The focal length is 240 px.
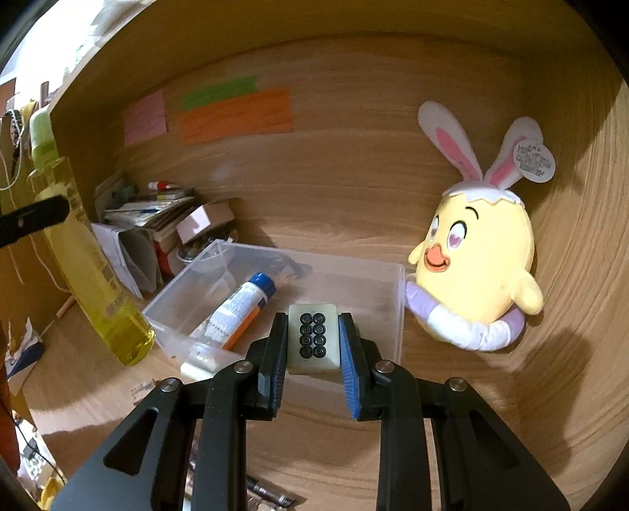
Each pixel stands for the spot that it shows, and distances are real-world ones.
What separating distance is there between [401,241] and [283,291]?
0.190 metres

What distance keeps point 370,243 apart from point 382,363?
300 mm

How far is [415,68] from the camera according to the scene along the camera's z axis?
0.205 m

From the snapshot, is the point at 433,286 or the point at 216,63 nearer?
the point at 433,286

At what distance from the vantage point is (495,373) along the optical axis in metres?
0.200

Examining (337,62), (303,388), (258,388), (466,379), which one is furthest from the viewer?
(337,62)

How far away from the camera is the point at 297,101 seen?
0.272m

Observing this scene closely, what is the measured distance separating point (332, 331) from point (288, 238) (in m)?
0.302

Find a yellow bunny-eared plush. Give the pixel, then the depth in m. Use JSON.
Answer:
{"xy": [472, 252], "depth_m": 0.183}

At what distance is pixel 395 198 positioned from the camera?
31.4 cm

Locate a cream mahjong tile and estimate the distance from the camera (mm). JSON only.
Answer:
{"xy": [313, 338], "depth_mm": 107}

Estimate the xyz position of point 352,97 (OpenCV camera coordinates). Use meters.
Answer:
(0.053, -0.207, 0.252)

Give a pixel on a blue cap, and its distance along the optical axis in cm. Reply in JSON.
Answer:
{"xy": [263, 283], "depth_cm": 30.6}

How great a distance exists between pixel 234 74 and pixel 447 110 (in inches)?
11.40

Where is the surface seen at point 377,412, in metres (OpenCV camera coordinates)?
(0.021, 0.047, 0.063)

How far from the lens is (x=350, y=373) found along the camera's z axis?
0.261 ft

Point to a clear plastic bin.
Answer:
(354, 275)

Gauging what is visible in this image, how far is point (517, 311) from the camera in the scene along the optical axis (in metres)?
0.177

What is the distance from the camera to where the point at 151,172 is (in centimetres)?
39.4

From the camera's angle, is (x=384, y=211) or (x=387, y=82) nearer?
(x=387, y=82)

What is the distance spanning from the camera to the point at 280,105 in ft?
0.920
